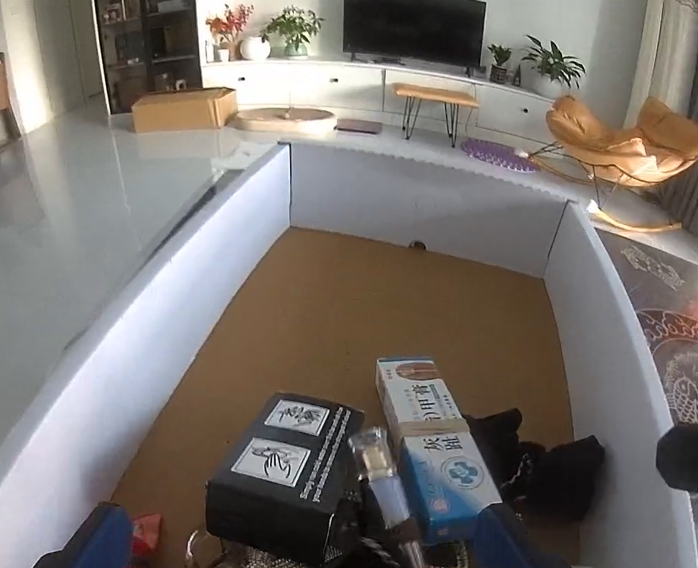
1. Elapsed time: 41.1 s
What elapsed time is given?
The elapsed time given is 41.1 s.
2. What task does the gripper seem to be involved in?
Handling small items in a box
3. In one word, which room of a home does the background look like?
Lounge
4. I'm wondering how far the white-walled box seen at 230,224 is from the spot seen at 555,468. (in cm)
28.1 centimeters.
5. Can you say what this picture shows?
A gripper's view into a large white-walled box with a brown base holding small packages and dark items, in a bright room with a TV, plants and a tan rocking chair.
